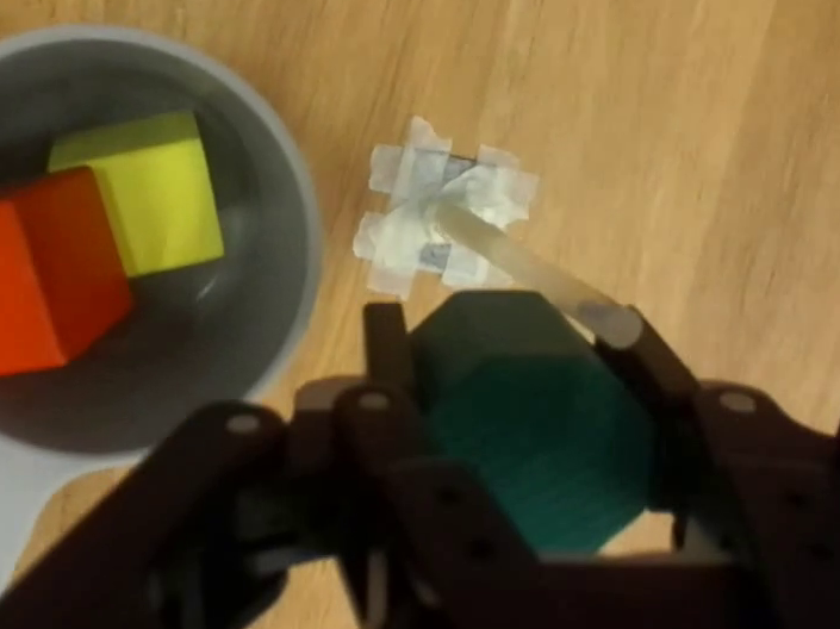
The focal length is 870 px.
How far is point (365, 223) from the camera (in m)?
0.238
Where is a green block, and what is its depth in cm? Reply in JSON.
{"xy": [536, 418], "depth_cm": 13.5}
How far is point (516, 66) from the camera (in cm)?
23.7
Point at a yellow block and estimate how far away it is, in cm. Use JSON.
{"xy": [144, 156], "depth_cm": 19.0}
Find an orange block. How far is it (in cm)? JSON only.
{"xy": [7, 260], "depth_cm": 16.0}
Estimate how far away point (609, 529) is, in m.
0.136
